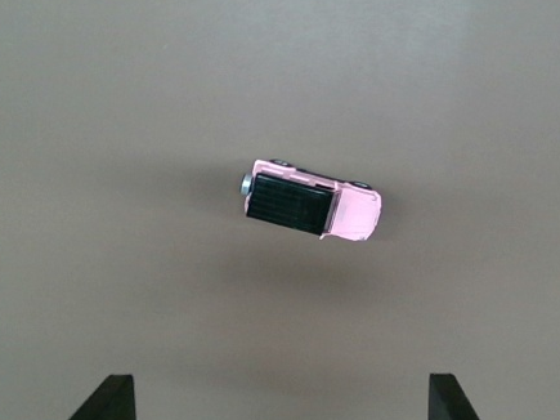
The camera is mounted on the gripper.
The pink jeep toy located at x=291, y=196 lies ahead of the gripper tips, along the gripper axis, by 282 millimeters.
